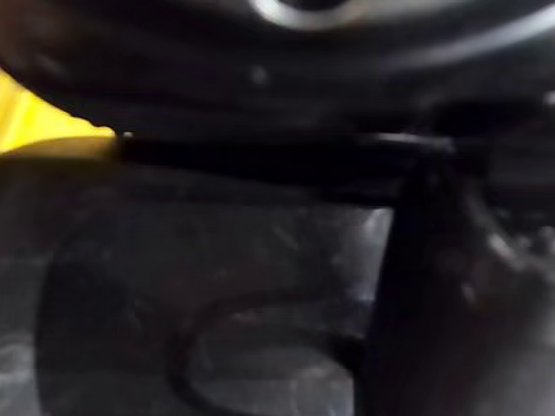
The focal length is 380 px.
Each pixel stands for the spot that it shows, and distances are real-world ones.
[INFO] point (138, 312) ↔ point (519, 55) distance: 7.9 cm
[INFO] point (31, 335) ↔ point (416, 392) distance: 7.5 cm
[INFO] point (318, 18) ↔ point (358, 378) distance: 6.8 cm
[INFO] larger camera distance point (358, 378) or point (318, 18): point (358, 378)
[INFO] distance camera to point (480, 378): 4.9 cm
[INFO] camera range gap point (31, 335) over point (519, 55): 2.9 cm
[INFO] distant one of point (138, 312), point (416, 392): point (138, 312)
